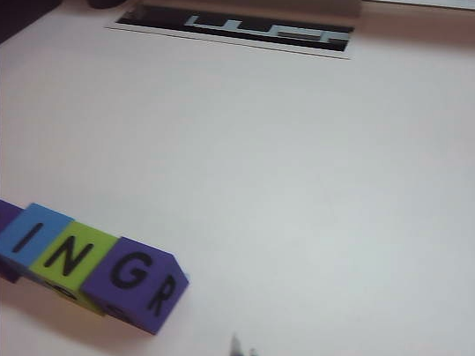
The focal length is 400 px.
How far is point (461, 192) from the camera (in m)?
0.389
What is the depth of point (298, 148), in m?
0.443
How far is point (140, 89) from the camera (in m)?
0.532
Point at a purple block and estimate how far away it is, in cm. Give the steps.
Position in the image: (137, 284)
Opposite edges: (102, 260), (173, 305)
Apparent span = √((173 - 102)² + (305 - 260)²) = 84 px
Actual span ≈ 6.7 cm
Depth = focal length · actual span / apparent span = 400 · 6.7 / 84 = 31.9 cm
